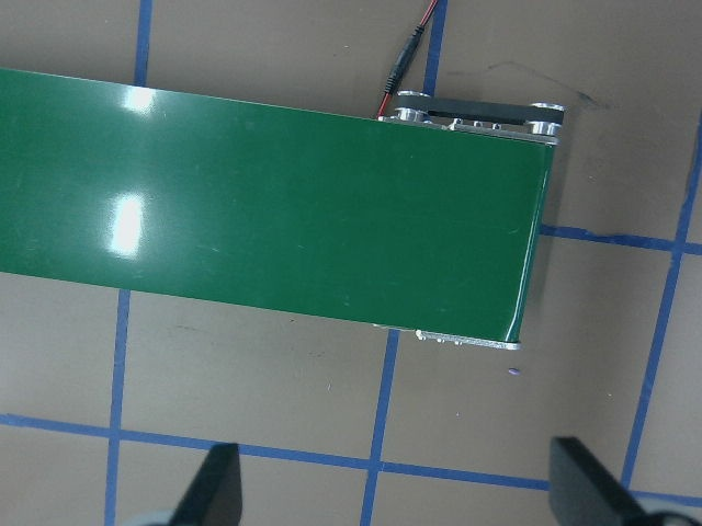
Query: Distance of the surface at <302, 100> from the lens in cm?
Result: 43.0cm.
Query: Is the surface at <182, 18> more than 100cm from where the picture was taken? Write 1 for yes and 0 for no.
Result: 0
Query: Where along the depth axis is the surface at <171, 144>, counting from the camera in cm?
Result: 37.2cm.
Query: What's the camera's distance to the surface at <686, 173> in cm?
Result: 43.9cm.
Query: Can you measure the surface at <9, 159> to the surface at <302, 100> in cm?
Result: 22.7cm.
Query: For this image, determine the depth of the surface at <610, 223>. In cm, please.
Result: 44.5cm.
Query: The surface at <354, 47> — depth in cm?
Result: 42.4cm.
